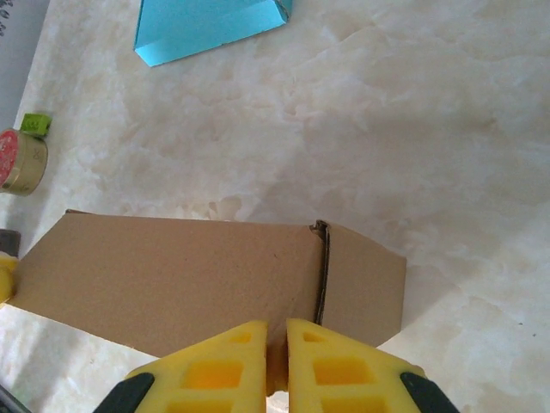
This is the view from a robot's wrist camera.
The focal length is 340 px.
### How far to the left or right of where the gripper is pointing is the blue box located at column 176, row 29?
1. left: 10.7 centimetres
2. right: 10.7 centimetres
1

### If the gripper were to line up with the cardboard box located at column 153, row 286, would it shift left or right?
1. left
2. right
1

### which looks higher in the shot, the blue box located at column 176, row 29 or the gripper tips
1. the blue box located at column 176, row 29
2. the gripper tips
1

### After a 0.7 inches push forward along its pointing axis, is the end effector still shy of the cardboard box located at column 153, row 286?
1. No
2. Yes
2

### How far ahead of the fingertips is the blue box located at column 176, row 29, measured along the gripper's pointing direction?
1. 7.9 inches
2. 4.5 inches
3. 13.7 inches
3

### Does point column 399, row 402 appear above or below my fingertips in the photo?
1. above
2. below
2

